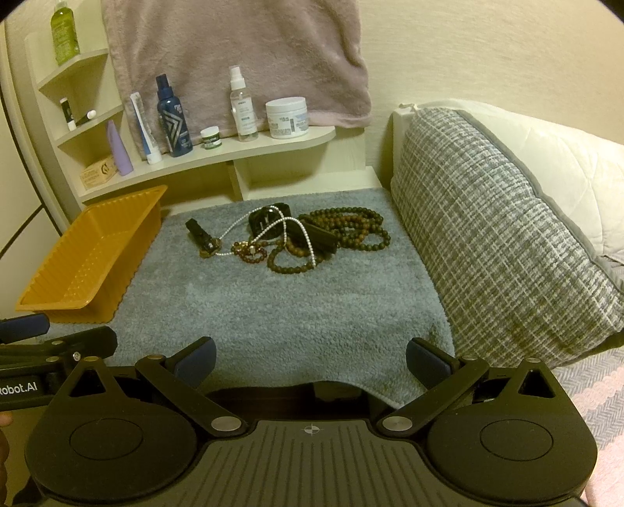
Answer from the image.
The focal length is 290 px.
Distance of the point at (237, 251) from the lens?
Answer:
37.5 centimetres
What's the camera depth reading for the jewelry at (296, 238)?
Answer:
36.1 centimetres
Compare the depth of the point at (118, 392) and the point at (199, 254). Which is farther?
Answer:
the point at (199, 254)
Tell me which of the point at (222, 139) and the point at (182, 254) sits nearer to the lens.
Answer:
the point at (182, 254)
